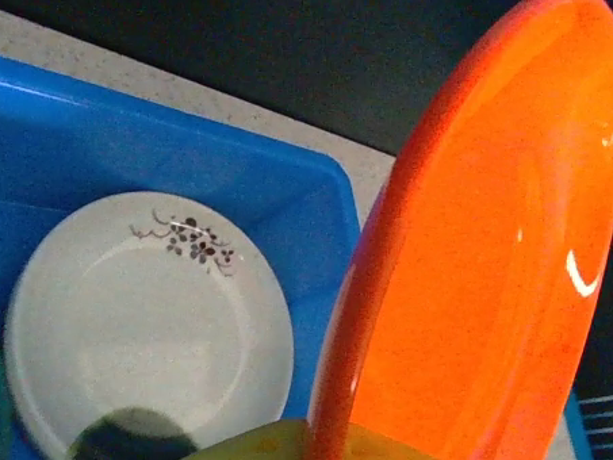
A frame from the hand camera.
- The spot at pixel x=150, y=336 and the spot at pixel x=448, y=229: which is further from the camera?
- The spot at pixel x=150, y=336
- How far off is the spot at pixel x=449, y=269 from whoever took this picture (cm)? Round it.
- 13 centimetres
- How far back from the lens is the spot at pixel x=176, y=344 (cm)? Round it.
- 28 centimetres
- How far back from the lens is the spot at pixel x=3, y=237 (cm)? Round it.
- 26 centimetres
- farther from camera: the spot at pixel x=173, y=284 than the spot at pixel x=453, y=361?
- Yes
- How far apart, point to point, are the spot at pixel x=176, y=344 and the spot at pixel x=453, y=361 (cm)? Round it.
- 18 centimetres
